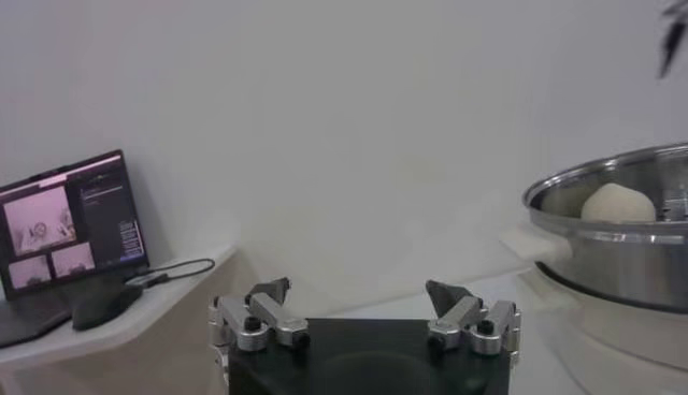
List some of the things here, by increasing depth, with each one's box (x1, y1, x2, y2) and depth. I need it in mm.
stainless steel steamer pot: [522, 143, 688, 313], 274 mm
white steamed bun: [582, 184, 656, 222], 427 mm
black computer mouse: [72, 284, 143, 331], 479 mm
black laptop: [0, 150, 148, 347], 742 mm

